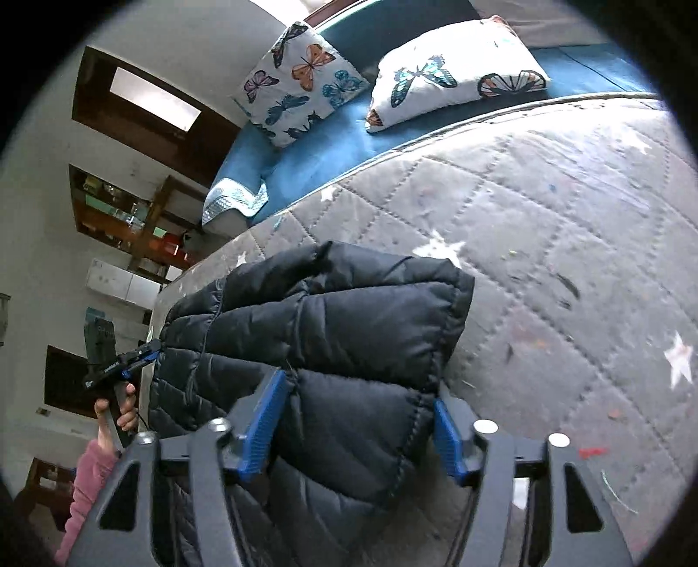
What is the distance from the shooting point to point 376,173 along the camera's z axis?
180 mm

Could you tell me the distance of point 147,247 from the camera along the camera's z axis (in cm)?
183.3

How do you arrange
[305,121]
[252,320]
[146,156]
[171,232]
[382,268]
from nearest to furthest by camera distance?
[382,268], [252,320], [305,121], [146,156], [171,232]

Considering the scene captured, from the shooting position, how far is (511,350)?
94 millimetres

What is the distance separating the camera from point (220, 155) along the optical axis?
1782mm

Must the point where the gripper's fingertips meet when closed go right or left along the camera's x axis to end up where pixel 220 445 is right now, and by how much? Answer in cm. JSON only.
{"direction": "left", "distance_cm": 4.0}

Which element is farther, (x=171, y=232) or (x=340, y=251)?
(x=171, y=232)

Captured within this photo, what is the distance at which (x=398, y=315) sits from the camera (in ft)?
0.349

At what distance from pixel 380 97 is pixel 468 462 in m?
0.921

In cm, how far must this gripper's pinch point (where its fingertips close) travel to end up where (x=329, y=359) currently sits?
1.8

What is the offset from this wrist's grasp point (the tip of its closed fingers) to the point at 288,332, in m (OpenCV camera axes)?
(-0.032, -0.020, 0.008)

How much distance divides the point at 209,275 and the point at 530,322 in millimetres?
352

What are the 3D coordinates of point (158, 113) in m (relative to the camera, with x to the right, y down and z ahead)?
(-1.567, -1.554, 1.383)

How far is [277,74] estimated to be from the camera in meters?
0.884

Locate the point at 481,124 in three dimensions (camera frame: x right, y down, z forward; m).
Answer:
(0.087, -0.116, 0.133)

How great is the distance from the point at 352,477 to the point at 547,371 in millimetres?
88

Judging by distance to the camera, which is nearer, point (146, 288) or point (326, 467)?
point (326, 467)

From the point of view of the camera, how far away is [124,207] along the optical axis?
224.9 centimetres

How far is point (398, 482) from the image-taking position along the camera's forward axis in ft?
0.286

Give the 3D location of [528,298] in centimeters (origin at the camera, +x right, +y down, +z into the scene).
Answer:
(7.5, -0.1, 9.5)

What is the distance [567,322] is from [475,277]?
4.8 centimetres

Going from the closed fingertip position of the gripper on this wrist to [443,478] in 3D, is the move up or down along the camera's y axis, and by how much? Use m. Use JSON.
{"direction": "down", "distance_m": 0.040}

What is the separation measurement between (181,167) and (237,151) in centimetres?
119.3

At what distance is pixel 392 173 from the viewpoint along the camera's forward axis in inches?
6.70

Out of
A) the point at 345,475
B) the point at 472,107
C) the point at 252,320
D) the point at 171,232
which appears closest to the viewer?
the point at 345,475

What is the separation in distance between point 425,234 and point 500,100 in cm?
68.4

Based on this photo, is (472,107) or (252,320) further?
(472,107)
